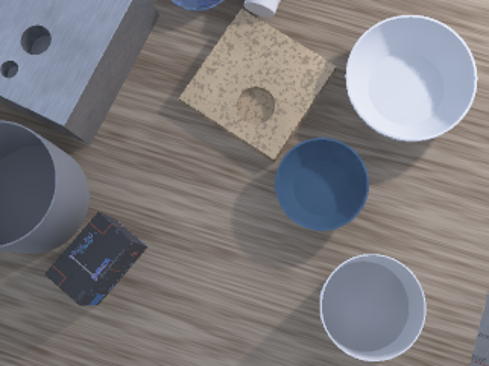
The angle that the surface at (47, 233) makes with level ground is 89 degrees.
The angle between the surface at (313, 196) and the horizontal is 0 degrees.
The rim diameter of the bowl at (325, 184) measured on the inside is 3 in.
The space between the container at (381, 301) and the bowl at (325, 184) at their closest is 1 in.
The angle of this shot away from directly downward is 10 degrees.
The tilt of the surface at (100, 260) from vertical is 90 degrees.
